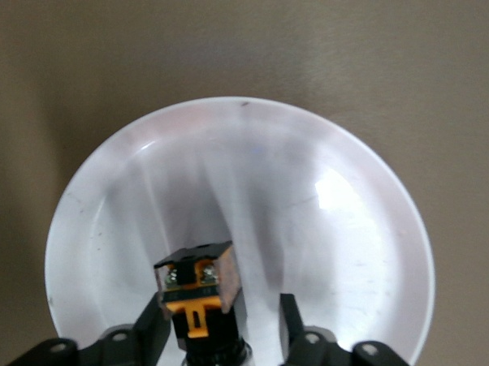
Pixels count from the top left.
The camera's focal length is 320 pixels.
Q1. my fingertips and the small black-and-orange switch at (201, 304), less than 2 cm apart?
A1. no

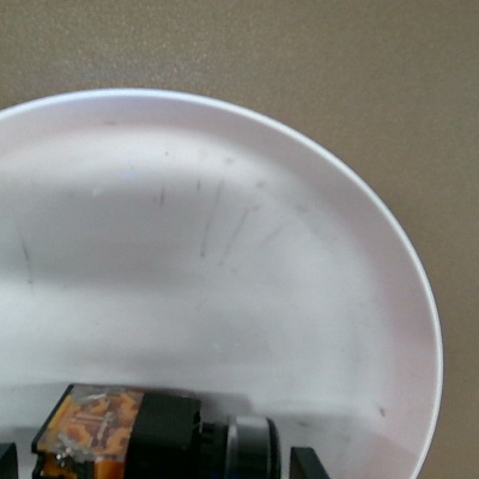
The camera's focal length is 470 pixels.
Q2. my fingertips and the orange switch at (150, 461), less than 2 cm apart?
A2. no

